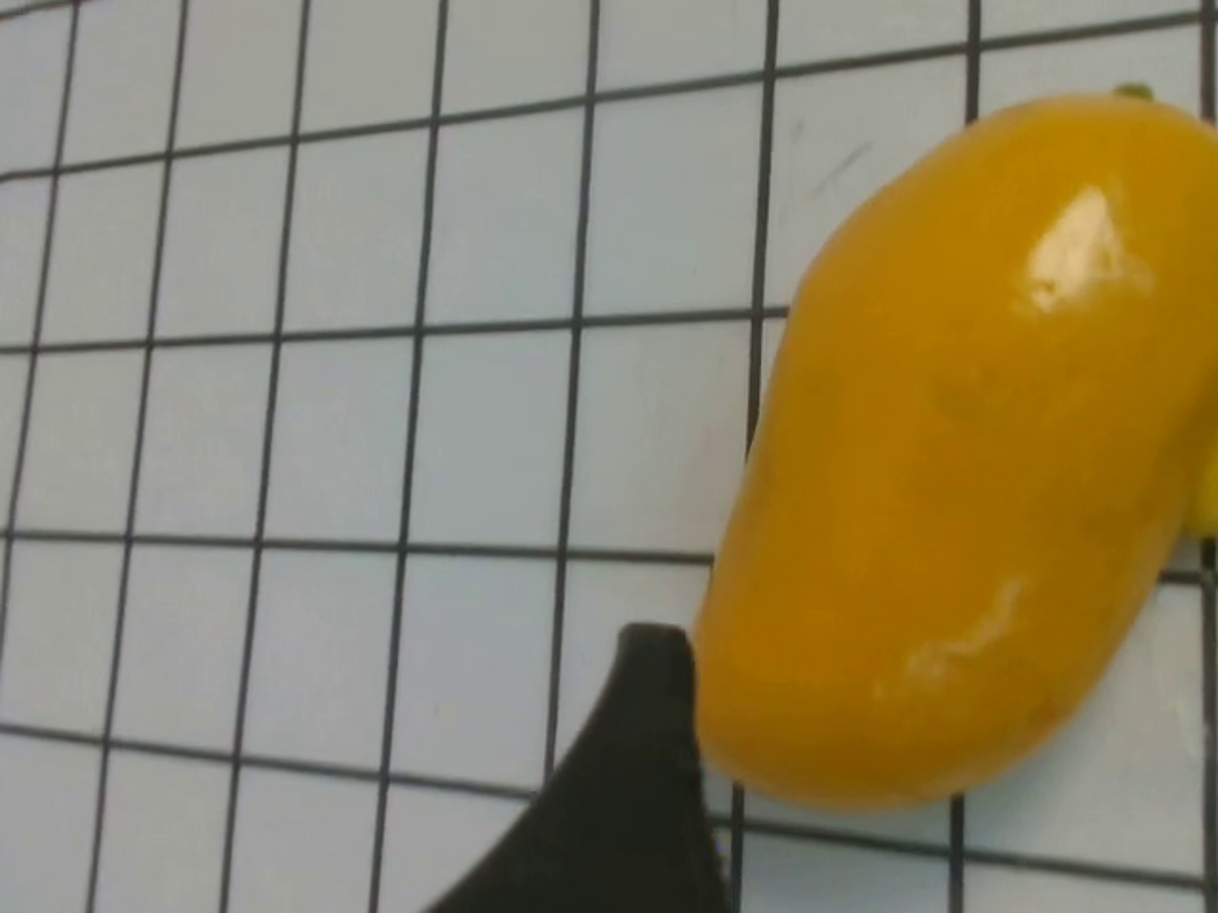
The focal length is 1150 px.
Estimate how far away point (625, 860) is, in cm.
7.0
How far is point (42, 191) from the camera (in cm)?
33.0
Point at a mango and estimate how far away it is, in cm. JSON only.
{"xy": [982, 465], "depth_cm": 15.4}
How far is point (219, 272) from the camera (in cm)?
29.7
